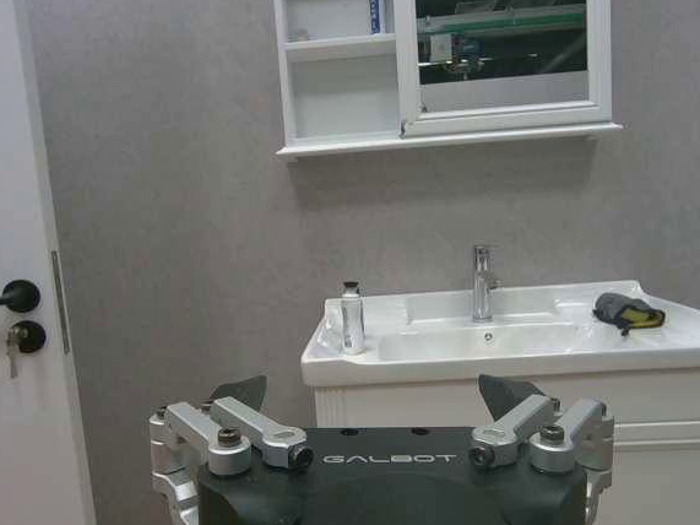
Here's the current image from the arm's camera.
[request] What depth does the camera see point (460, 404) at?
[reply] ~0.81 m
[request] In three-dimensional space, how far apart are point (233, 50) and point (172, 140)?
[reply] ~0.28 m
[request] How far is point (72, 227) from where the picture was taken?
[reply] ~1.29 m
[request] Point (86, 318) vs point (464, 80), which is nearer the lens?
[reply] point (464, 80)
[request] How far away does point (172, 140) sit from the point where this was shot?
[reply] ~1.26 m
[request] From this vantage point, how far off is point (233, 50)?
[reply] ~1.23 m
[request] What depth would a depth sensor at the camera report for point (202, 45)?
[reply] ~1.23 m
